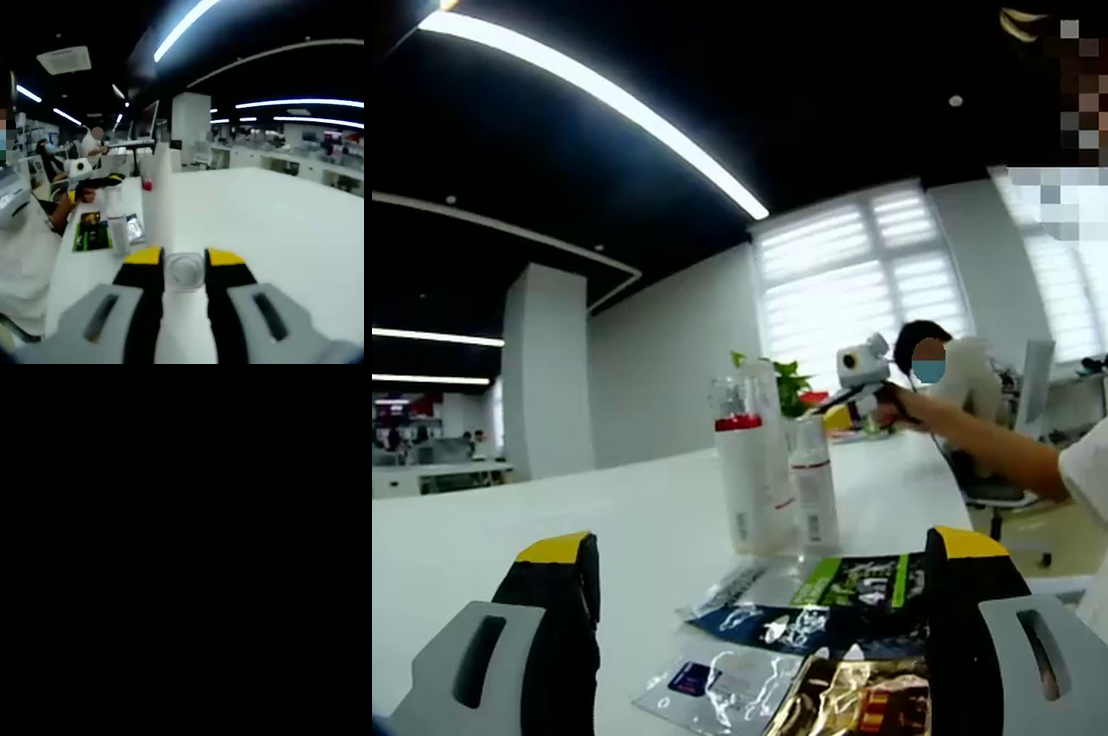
camera-to-pixel <52, 192> distance (centimeters)	132
camera depth of pixel <244, 117> (centimeters)	499
which nearer pixel <62, 132> vs pixel <81, 190>	pixel <81, 190>
pixel <117, 281> depth from viewpoint (centimeters)	6
depth difference (pixel <281, 127> farther than pixel <174, 60>) (centimeters)	163
distance between pixel <81, 190> and pixel <174, 60> (centimeters)	347
range pixel <281, 127> to pixel <244, 117> (centimeters)	138
